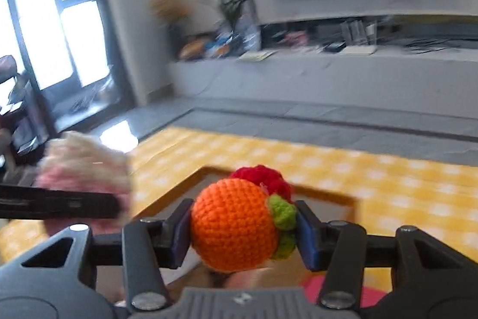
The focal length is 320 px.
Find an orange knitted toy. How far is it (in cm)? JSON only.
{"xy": [236, 222], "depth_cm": 10.2}
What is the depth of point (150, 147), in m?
0.81
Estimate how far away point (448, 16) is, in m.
1.38
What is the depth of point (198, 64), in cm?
238.1
